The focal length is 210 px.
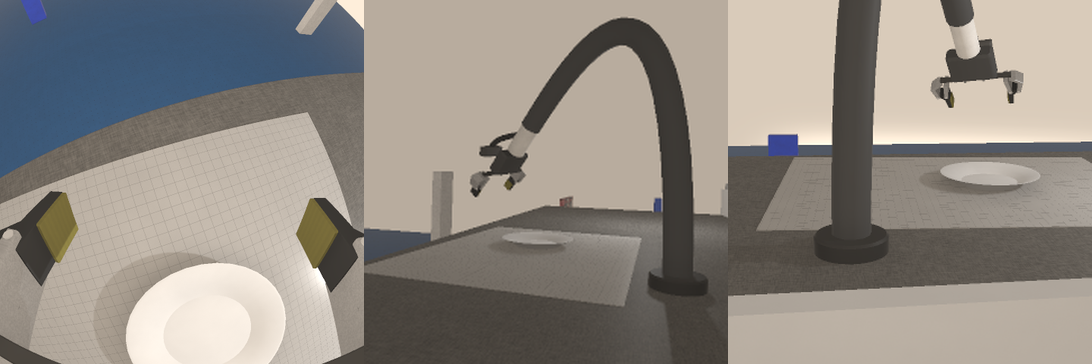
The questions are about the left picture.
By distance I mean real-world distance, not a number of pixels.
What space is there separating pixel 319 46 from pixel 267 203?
235.1 cm

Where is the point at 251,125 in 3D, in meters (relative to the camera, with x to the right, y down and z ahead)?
(0.086, -0.071, 0.244)

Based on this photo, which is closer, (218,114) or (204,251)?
(204,251)

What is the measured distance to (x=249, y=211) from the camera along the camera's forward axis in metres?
0.219

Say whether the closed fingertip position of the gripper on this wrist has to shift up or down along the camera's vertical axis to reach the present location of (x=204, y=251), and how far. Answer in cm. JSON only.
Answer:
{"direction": "down", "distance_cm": 5.7}

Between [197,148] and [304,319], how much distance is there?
0.856 feet

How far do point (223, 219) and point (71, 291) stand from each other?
7.26 inches

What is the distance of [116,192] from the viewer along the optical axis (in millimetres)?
210

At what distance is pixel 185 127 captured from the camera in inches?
9.24

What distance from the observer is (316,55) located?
1.452 m

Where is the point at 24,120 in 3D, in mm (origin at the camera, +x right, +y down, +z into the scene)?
(-1012, -392, 1028)

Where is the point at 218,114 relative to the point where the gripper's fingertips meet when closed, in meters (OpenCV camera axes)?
(0.042, -0.097, 0.158)

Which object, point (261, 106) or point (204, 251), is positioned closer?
point (204, 251)

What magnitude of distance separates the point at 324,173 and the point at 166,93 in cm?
108.2

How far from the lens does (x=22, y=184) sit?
20.0 cm

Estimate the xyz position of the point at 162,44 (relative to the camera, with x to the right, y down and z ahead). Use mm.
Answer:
(-147, -964, 1246)

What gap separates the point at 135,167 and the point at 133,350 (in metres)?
0.194

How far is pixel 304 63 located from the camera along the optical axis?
1.386m

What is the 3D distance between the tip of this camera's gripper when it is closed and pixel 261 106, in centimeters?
23.0

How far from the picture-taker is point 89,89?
1.113 m

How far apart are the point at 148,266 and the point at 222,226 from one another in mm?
87

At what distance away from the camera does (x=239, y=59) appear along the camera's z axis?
1287 millimetres

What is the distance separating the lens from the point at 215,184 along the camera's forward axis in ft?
0.729
